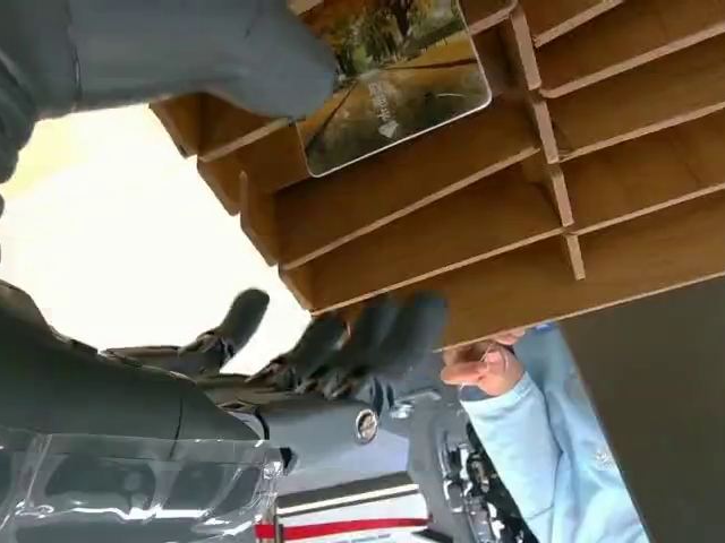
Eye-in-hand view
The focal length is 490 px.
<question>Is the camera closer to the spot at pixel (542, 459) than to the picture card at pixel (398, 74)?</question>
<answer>No.</answer>
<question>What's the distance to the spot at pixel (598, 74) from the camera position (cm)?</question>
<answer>Roughly 14.1 centimetres.</answer>
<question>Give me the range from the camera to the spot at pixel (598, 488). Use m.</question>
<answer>Roughly 0.724 metres.</answer>
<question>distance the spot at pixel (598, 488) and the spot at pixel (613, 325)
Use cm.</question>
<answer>Roughly 56.4 centimetres.</answer>
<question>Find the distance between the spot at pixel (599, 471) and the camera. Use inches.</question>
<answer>Roughly 28.6 inches.</answer>
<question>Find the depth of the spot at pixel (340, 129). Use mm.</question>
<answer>Roughly 144 millimetres.</answer>
